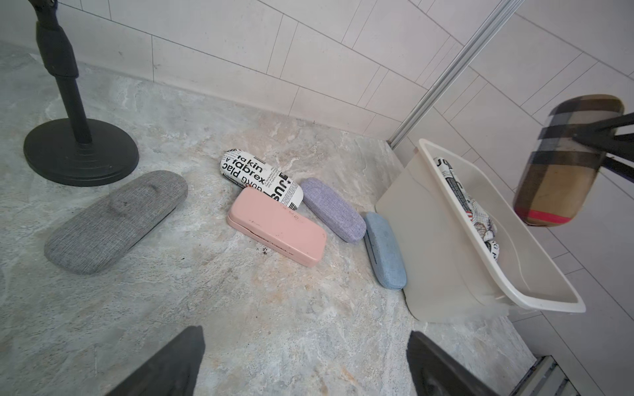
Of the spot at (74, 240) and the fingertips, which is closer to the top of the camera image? the spot at (74, 240)
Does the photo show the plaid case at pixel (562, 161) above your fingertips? yes
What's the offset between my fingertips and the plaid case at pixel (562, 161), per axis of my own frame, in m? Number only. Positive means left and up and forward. (-0.314, 0.013, 0.205)
